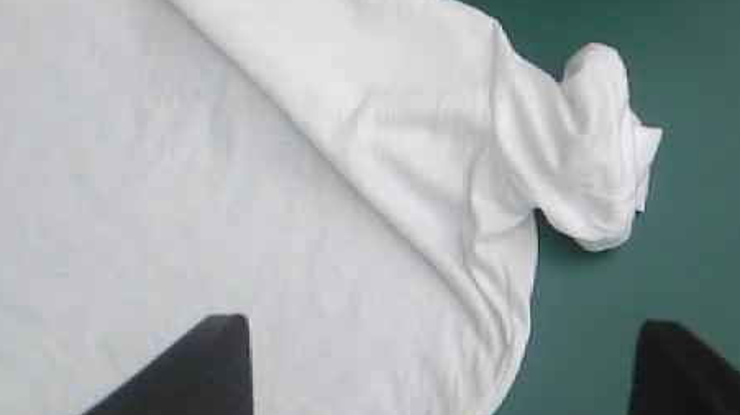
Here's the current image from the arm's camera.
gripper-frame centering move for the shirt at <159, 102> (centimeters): left 15.4, down 5.4
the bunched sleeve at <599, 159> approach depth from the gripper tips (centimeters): 27.9
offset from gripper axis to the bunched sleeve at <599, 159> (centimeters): right 8.1, down 7.0
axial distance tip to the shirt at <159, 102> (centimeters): 32.7
